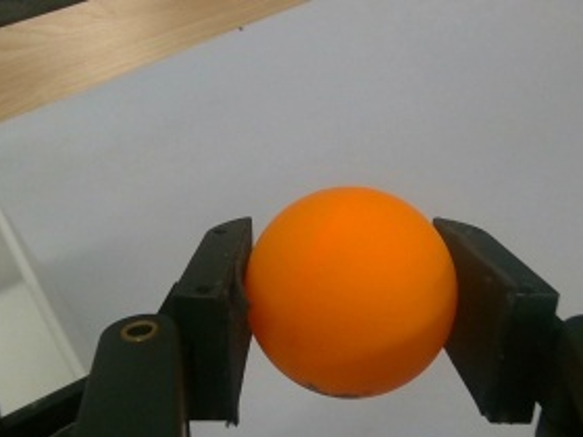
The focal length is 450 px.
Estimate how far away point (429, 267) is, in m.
0.087
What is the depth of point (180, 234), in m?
0.258
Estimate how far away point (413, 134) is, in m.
0.311
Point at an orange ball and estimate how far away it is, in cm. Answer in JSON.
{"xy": [352, 286], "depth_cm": 8.1}
